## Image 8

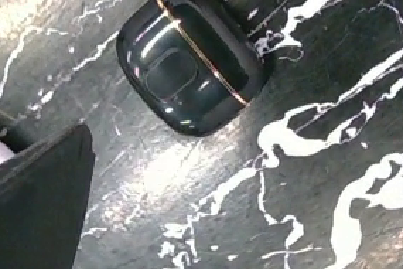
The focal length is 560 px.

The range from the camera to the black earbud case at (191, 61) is 19.6 cm.
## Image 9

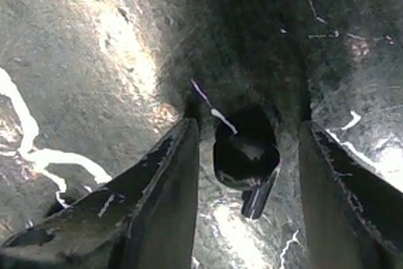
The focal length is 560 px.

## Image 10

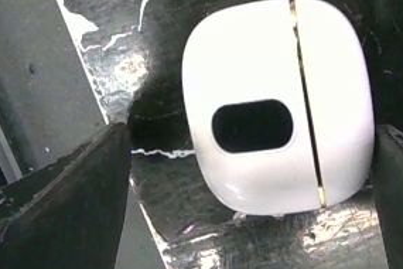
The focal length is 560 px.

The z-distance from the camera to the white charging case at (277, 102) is 13.3 cm.
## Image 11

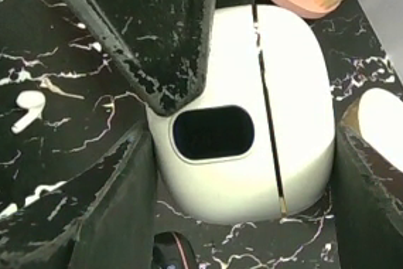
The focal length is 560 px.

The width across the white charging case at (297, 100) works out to 4.3 cm.
